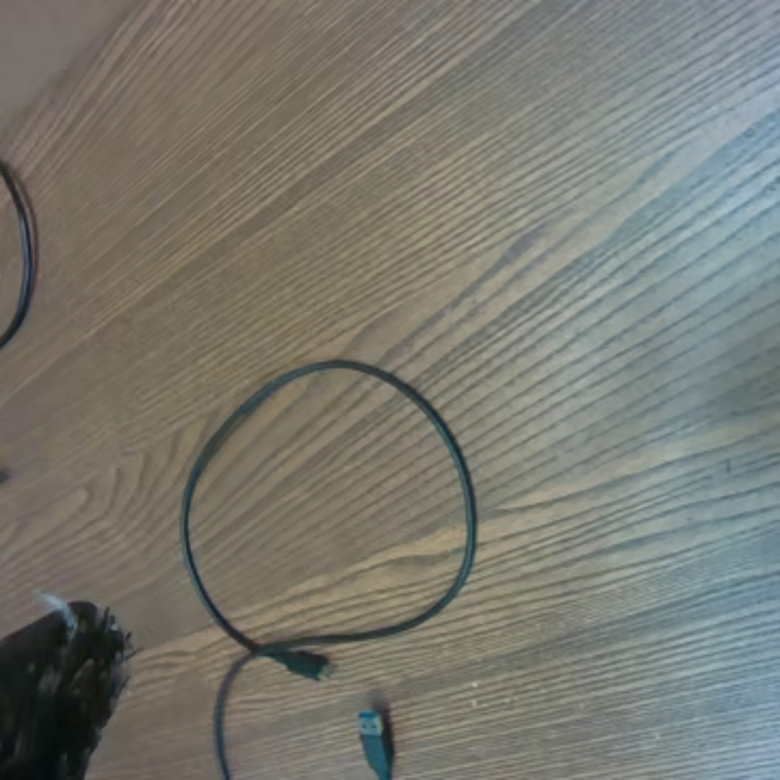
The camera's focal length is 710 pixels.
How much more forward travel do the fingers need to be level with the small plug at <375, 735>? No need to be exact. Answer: Still 210 mm.
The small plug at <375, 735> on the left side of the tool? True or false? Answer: True
